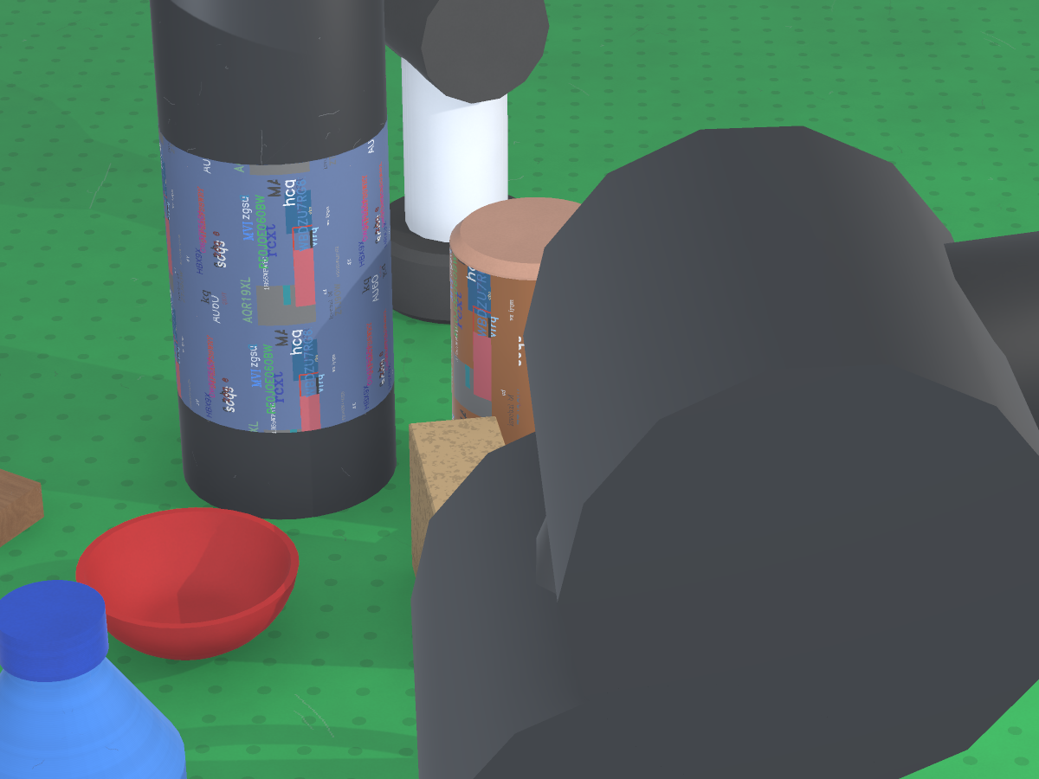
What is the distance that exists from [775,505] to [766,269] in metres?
0.054

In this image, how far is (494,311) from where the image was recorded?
1035mm

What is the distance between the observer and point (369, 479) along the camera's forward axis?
1.110m

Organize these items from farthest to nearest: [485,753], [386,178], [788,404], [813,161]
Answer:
1. [386,178]
2. [813,161]
3. [485,753]
4. [788,404]

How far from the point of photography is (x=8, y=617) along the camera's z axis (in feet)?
2.429

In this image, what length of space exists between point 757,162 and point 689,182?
1.7 cm

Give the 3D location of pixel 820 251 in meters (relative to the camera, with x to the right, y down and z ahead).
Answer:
(0.064, -0.029, 0.588)

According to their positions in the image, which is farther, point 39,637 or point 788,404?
point 39,637

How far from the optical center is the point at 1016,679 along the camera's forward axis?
1.914ft

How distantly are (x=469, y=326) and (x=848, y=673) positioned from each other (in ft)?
1.584

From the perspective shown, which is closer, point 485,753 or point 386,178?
point 485,753

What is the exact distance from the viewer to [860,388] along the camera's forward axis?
0.546 m

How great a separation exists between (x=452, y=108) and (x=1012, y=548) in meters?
0.672

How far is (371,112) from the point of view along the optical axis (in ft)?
3.412

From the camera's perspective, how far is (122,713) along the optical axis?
2.465 feet

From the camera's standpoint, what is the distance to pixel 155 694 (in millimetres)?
995

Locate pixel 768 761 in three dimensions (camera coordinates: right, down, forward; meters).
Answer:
(0.053, 0.080, 0.590)

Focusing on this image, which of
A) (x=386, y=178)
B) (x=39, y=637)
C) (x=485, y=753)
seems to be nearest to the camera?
(x=485, y=753)

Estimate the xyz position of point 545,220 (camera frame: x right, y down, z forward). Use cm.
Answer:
(1.0, -6.5, 105.8)

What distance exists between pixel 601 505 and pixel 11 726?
251 mm

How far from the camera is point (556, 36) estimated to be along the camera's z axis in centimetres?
154.6

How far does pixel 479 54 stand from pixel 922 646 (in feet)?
2.126

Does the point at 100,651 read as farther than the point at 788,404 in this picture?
Yes
